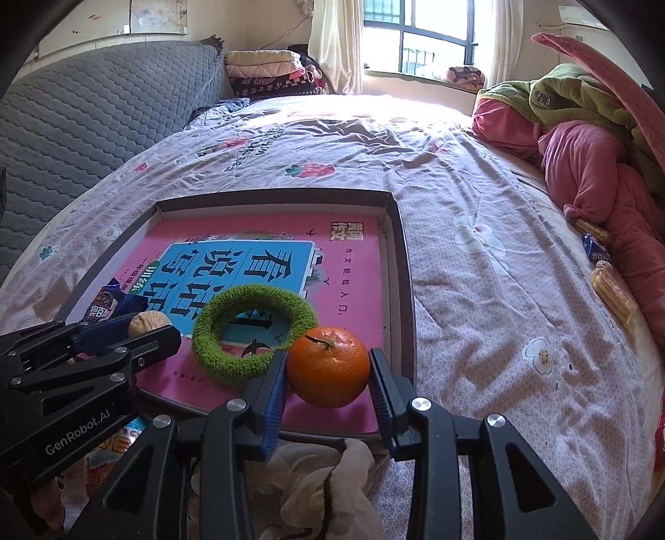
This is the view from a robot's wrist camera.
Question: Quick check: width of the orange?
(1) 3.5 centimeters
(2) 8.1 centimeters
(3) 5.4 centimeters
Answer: 1

